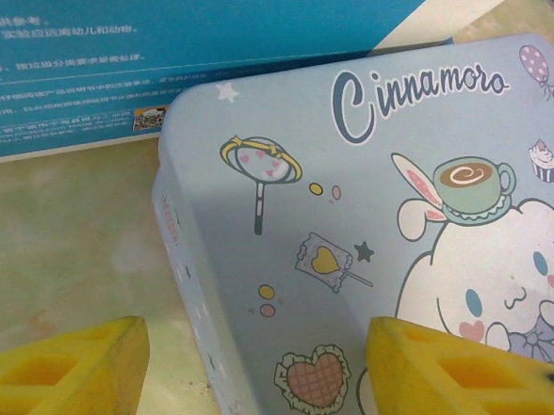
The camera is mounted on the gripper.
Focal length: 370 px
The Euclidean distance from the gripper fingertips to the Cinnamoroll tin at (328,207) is three centimetres.
